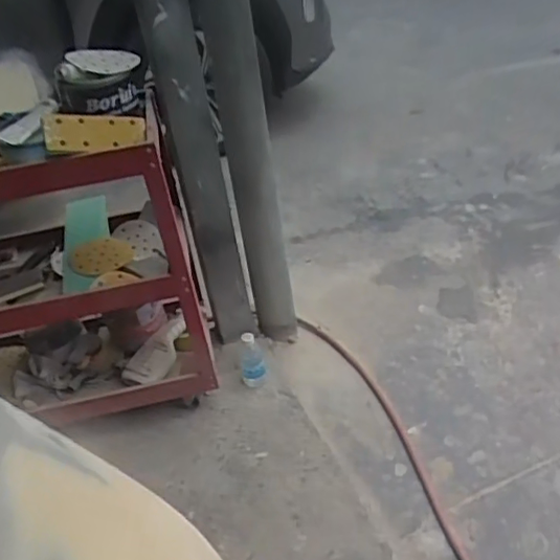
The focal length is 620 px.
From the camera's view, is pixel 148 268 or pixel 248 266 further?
pixel 248 266

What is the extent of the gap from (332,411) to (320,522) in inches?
13.25

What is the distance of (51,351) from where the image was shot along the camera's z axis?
1.612 metres

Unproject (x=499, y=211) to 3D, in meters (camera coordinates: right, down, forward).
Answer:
(0.822, -0.254, 2.293)

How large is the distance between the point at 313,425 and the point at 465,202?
4.049 ft

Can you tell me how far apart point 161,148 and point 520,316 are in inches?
43.68

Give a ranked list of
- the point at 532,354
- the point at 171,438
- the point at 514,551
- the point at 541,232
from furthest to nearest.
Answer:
the point at 541,232 > the point at 532,354 > the point at 171,438 > the point at 514,551

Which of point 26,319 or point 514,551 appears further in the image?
point 26,319

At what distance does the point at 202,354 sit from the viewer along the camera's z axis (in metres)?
1.534

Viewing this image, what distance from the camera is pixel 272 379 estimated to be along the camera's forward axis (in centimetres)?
167.3

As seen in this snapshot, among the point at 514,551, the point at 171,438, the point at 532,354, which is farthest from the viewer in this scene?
the point at 532,354

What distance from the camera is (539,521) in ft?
4.182

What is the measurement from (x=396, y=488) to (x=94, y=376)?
0.817 m

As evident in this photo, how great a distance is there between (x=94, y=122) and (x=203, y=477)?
2.718 feet

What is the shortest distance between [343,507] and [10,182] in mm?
973

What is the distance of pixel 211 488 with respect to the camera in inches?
55.89

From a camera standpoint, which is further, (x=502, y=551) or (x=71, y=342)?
(x=71, y=342)

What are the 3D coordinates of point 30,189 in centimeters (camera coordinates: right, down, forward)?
(-50.7, -18.3, 125.4)

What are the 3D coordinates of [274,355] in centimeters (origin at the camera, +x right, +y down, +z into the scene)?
(-1.5, 21.9, 178.5)

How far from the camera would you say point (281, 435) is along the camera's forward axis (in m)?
1.530

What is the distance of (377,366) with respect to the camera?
1.743 metres

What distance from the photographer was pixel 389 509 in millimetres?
1348

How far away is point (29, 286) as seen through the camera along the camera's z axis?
144.2cm
